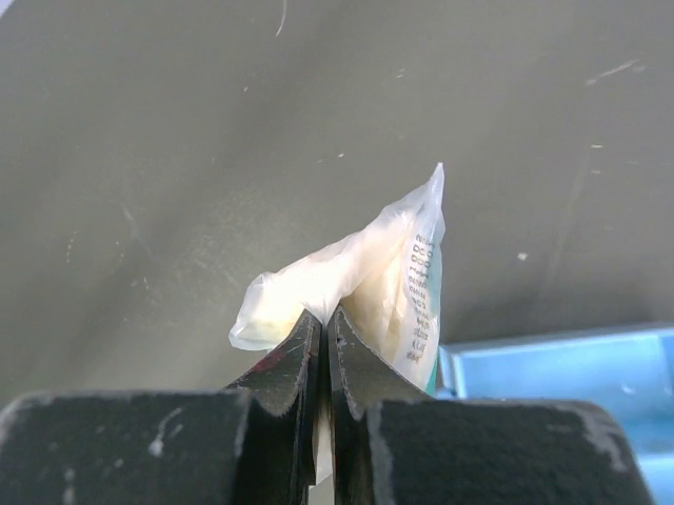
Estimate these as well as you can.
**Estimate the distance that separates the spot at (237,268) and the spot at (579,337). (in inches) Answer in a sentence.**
The Euclidean distance from the spot at (237,268) to the spot at (579,337) measures 10.9 inches.

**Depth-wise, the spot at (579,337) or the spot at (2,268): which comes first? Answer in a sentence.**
Of the spot at (579,337) and the spot at (2,268), the camera is closer to the spot at (579,337).

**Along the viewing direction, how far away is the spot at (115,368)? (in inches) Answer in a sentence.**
The spot at (115,368) sits 14.0 inches from the camera.

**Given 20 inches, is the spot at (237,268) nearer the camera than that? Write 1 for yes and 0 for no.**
1

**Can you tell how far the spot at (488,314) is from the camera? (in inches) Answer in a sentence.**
The spot at (488,314) sits 12.9 inches from the camera.

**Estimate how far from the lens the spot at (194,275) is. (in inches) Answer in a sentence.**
From where the picture was taken, the spot at (194,275) is about 14.0 inches away.

